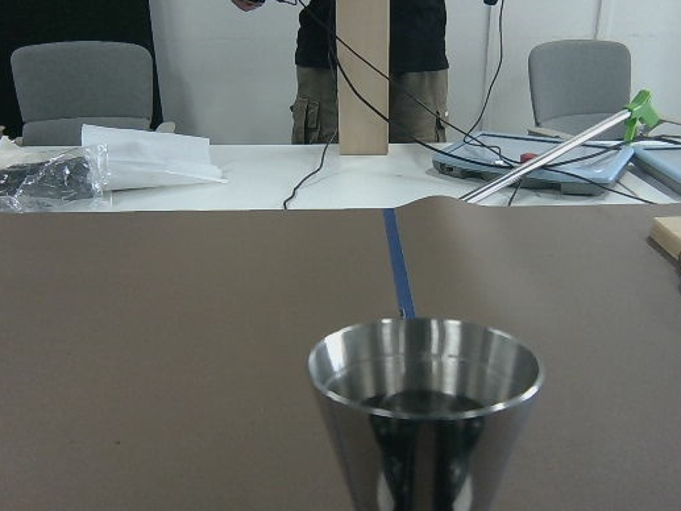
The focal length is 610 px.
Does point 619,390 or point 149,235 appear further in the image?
point 149,235

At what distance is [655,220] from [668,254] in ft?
0.124

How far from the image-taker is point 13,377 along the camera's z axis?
343 millimetres

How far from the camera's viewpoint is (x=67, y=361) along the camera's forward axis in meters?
0.356

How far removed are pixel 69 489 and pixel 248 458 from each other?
7.5 centimetres

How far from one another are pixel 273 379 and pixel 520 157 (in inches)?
28.82

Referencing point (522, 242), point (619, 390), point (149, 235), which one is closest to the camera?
point (619, 390)

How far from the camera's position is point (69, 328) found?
0.390 metres

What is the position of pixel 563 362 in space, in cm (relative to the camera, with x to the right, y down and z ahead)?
(12.5, 6.0, 33.8)

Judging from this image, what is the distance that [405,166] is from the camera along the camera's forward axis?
108.9cm

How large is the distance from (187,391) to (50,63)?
203.1cm

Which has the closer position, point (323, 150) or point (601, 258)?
point (601, 258)

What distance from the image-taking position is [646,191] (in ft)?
3.073

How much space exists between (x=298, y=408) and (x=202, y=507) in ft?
0.234

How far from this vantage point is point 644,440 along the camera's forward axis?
27.9 centimetres

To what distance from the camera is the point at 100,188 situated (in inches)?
34.15

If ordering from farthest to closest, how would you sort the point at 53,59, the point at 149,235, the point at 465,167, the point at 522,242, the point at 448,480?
the point at 53,59 > the point at 465,167 > the point at 149,235 > the point at 522,242 > the point at 448,480

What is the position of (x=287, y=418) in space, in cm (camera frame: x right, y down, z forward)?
(-2.6, 8.0, 30.4)

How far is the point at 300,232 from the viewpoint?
1.738 feet

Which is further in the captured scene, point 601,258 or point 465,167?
point 465,167

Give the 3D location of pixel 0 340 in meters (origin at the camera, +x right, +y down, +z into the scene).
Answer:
(-0.204, 0.051, 0.379)

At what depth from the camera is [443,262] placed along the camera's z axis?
0.465m

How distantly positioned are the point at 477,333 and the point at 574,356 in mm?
189
